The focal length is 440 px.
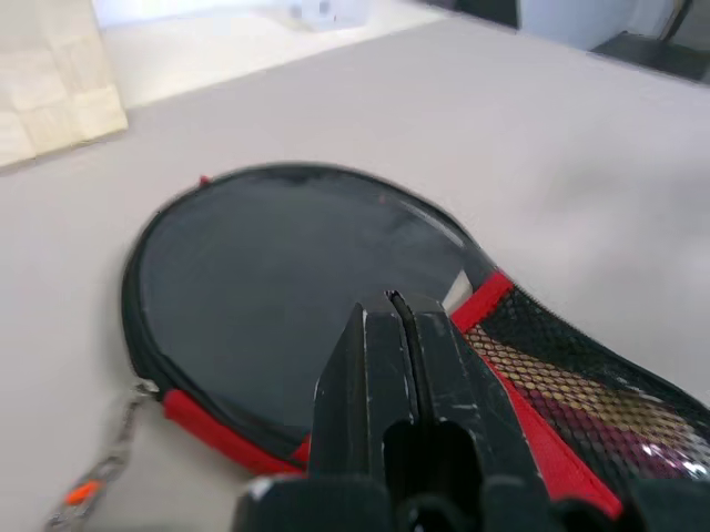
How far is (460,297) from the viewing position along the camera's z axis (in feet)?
0.662

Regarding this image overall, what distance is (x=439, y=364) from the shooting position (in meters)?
0.067

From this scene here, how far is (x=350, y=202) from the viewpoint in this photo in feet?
0.806

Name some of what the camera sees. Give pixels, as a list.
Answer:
- table tennis paddle (288, 288)

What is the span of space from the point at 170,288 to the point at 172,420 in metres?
0.058

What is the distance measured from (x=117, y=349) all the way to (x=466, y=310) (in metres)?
0.151

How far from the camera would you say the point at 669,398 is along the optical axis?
164 mm

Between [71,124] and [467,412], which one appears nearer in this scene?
[467,412]

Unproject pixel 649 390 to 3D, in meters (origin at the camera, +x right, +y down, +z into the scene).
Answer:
(0.113, 0.047, 0.165)

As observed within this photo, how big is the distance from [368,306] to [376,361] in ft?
0.051

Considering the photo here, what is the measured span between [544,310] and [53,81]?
11.98 inches

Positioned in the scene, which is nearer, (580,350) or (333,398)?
(333,398)

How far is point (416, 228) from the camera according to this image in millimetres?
238

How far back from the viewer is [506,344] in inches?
6.97

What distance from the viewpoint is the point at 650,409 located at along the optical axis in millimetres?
159

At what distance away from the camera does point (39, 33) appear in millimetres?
243

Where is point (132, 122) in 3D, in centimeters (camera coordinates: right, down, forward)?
(-17.1, -11.2, 33.4)

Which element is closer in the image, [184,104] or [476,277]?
[476,277]
